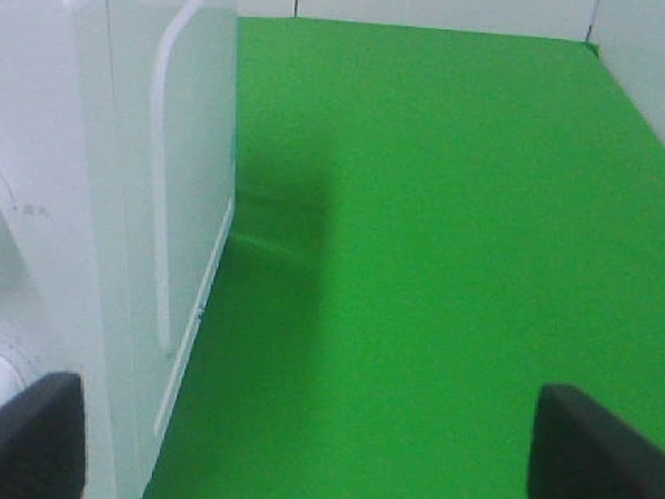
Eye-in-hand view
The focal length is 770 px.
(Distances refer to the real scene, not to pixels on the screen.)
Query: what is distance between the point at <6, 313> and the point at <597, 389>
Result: 33.9 cm
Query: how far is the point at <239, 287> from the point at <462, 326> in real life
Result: 14.6 cm
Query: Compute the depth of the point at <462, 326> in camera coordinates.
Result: 49.5 cm
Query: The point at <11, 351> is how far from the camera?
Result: 26.3 cm
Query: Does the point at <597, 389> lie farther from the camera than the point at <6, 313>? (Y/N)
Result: Y
